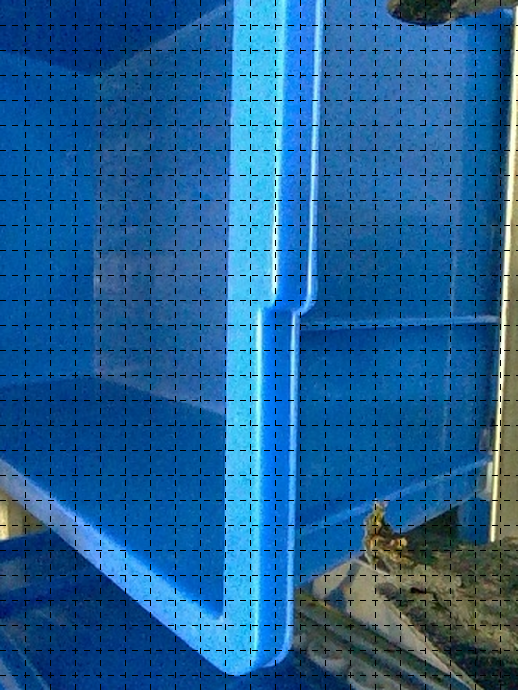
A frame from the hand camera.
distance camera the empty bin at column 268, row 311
Roughly 6.5 inches
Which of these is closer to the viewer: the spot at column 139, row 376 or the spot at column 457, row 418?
The spot at column 457, row 418
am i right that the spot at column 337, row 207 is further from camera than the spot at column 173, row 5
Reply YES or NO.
NO
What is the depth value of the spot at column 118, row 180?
Roughly 23.1 inches
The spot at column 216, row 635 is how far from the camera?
Roughly 7.5 inches
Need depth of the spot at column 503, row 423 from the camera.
Roughly 10.5 inches
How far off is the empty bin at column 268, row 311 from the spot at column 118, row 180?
Roughly 18.6 inches
